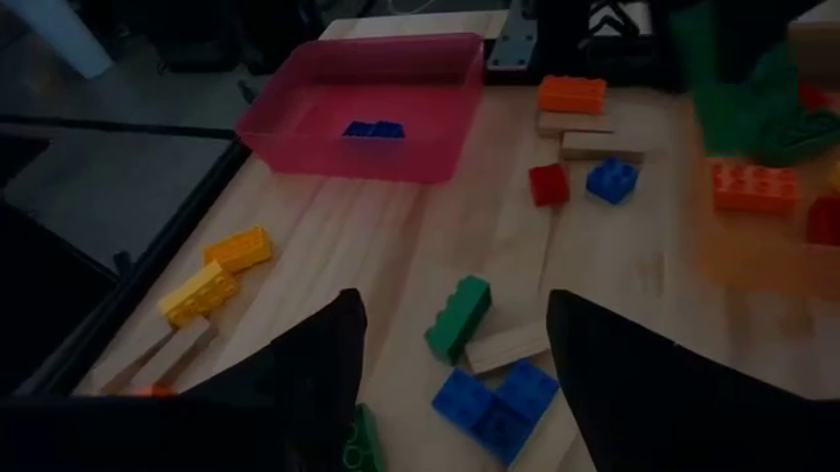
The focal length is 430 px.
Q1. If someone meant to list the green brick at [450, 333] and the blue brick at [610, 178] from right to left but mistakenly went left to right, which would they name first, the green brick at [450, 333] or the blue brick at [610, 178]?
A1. the green brick

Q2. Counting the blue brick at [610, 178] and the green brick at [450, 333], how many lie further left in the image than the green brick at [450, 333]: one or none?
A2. none

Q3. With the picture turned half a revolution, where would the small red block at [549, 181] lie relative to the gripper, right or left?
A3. left

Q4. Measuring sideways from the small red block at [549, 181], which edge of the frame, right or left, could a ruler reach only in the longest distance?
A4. left

